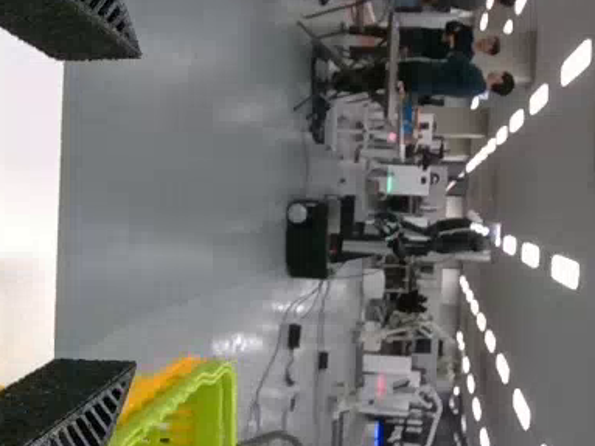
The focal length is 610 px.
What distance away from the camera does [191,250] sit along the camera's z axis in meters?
2.882

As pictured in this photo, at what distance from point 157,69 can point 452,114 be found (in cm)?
690.4

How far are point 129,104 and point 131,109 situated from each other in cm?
2.0

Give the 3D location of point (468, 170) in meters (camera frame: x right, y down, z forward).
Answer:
(2.506, -0.775, 8.763)

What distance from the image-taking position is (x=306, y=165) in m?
5.221

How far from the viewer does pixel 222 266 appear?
10.813ft

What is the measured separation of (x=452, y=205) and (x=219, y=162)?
6.214 m

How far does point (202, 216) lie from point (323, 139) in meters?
2.889

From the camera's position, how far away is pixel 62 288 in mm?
1911

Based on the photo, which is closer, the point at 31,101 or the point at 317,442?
the point at 31,101

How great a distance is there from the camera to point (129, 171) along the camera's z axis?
2280 mm

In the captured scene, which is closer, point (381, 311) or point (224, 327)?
point (224, 327)

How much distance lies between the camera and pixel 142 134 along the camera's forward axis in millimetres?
2359

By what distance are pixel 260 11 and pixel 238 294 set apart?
1717 millimetres

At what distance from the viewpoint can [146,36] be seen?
235.4 centimetres

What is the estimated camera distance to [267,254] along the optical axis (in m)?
4.151

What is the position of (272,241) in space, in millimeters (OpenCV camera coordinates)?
(-165, 128, 4271)

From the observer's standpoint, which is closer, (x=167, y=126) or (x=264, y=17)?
(x=167, y=126)

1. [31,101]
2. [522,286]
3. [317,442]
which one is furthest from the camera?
[522,286]

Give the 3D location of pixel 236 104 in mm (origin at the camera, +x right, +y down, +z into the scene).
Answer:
(-329, -654, 3402)

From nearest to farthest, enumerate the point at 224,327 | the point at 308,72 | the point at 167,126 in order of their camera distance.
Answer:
the point at 167,126 → the point at 224,327 → the point at 308,72

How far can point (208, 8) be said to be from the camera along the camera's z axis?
9.622 ft

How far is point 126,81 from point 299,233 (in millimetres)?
2486
